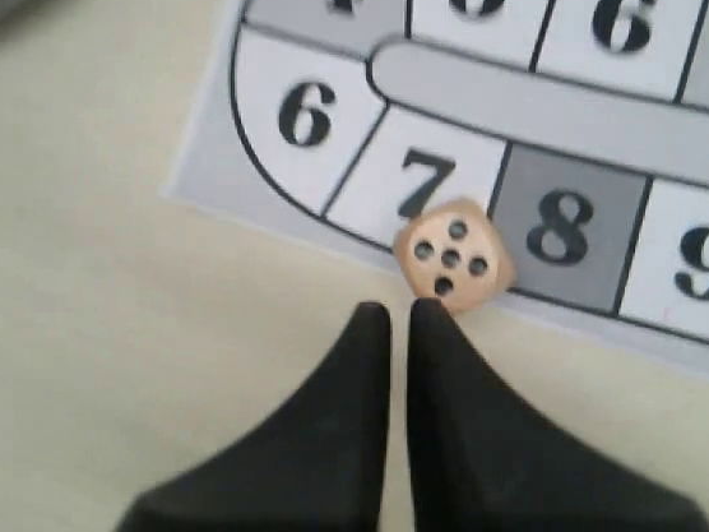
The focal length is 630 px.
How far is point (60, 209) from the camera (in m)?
0.23
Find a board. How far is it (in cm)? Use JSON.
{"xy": [585, 82], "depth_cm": 20.7}
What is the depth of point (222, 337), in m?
0.21
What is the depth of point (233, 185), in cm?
21.9
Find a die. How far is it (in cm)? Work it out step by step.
Pixel: (452, 257)
Opposite edges: (428, 210), (478, 305)
Span in the image = √((478 − 428)² + (305 − 210)²) = 107 px
True span ≈ 3.1 cm
Depth = focal length × true span ÷ span in the image = 630 × 3.1 ÷ 107 = 18.3 cm
